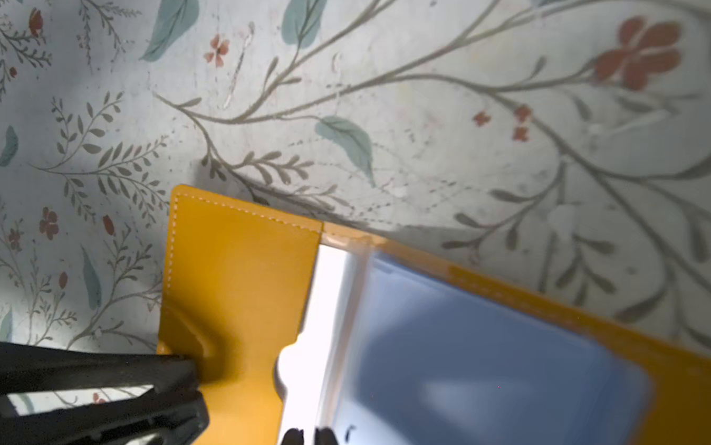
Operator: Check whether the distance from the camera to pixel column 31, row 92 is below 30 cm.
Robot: Yes
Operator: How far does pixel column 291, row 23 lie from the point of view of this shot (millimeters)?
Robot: 121 mm
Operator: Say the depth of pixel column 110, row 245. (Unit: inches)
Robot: 6.1 in
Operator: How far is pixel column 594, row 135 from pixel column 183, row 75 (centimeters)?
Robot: 13.7 cm
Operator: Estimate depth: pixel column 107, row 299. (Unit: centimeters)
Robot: 16.0 cm
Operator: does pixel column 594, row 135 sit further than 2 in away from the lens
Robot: Yes
